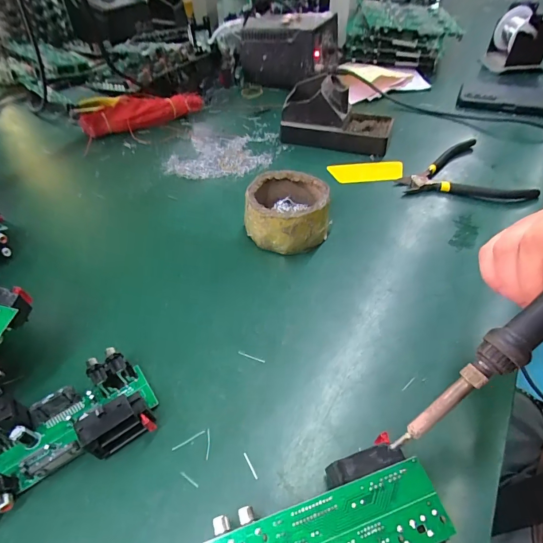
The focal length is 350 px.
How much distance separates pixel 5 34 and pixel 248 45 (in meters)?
0.596

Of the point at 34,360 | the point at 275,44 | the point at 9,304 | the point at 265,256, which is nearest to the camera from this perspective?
the point at 9,304

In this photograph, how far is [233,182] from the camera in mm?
460

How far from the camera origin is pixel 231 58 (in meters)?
0.721

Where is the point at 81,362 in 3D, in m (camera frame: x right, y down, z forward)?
(-0.157, 0.076, 0.288)

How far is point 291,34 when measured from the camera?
0.592 meters

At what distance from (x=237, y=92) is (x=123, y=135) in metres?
0.221

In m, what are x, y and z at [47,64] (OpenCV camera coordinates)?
(-0.423, -0.388, 0.709)

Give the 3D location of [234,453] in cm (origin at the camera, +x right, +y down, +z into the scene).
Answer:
(-2.5, 12.4, 23.0)

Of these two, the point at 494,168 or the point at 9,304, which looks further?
the point at 494,168

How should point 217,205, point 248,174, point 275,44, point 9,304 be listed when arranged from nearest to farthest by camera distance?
point 9,304 < point 217,205 < point 248,174 < point 275,44

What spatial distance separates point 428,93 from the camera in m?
0.614

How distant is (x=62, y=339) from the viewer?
30.9 centimetres

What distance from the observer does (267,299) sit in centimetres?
32.1

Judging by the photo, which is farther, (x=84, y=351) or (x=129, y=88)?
(x=129, y=88)

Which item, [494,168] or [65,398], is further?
[494,168]

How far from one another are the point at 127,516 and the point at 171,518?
0.087 ft

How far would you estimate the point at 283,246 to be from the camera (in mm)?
353

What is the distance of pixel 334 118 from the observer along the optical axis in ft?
1.581

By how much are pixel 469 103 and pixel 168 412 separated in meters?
0.604

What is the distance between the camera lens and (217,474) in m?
0.221

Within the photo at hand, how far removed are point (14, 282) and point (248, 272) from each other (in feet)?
0.787

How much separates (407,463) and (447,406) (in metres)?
0.042
